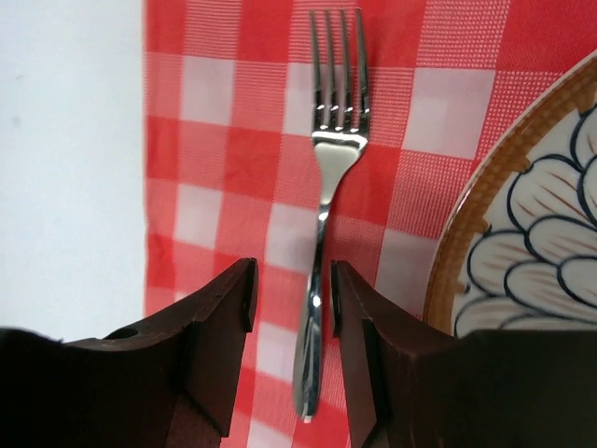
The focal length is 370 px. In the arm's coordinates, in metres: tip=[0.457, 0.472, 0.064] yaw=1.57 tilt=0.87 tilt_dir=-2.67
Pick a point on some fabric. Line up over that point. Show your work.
Fabric: at (459, 65)
Where the gripper would land: (317, 257)
Gap right in the image ≈ 0.058 m
Gap up in the image ≈ 0.077 m
Image right, in the arm's axes = (cos(yaw), sin(yaw)) = (cos(1.57), sin(1.57)) = (0.001, 1.000)
Image up, in the arm's axes = (-sin(yaw), cos(yaw)) = (-1.000, 0.001)
Move = gap right × image right + gap up × image up = 0.058 × (0.001, 1.000) + 0.077 × (-1.000, 0.001) = (-0.077, 0.058) m
Target = tip + move = (0.457, 0.472) + (-0.077, 0.058) = (0.380, 0.530) m
Distance to move = √((-0.077)² + 0.058²) = 0.096 m
Lined up before the move (within 0.02 m)? 0.096 ≥ 0.02, so no
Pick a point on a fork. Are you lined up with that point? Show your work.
Fork: at (340, 142)
Where the gripper would land: (317, 257)
Gap right in the image ≈ 0.012 m
Gap up in the image ≈ 0.051 m
Image right, in the arm's axes = (cos(yaw), sin(yaw)) = (cos(1.57), sin(1.57)) = (0.001, 1.000)
Image up, in the arm's axes = (-sin(yaw), cos(yaw)) = (-1.000, 0.001)
Move = gap right × image right + gap up × image up = 0.012 × (0.001, 1.000) + 0.051 × (-1.000, 0.001) = (-0.051, 0.012) m
Target = tip + move = (0.457, 0.472) + (-0.051, 0.012) = (0.406, 0.484) m
Distance to move = √((-0.051)² + 0.012²) = 0.052 m
Lined up (within 0.02 m)? 0.052 ≥ 0.02, so no
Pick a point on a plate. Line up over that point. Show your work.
Plate: at (515, 268)
Where the gripper would land: (317, 257)
Gap right in the image ≈ 0.080 m
Gap up in the image ≈ 0.006 m (measured in the arm's xy plane; from this camera angle, the point appears below the landing spot)
Image right, in the arm's axes = (cos(yaw), sin(yaw)) = (cos(1.57), sin(1.57)) = (0.001, 1.000)
Image up, in the arm's axes = (-sin(yaw), cos(yaw)) = (-1.000, 0.001)
Move = gap right × image right + gap up × image up = 0.080 × (0.001, 1.000) + 0.006 × (-1.000, 0.001) = (-0.006, 0.080) m
Target = tip + move = (0.457, 0.472) + (-0.006, 0.080) = (0.451, 0.552) m
Distance to move = √((-0.006)² + 0.080²) = 0.080 m
Lined up before the move (within 0.02 m)? 0.080 ≥ 0.02, so no
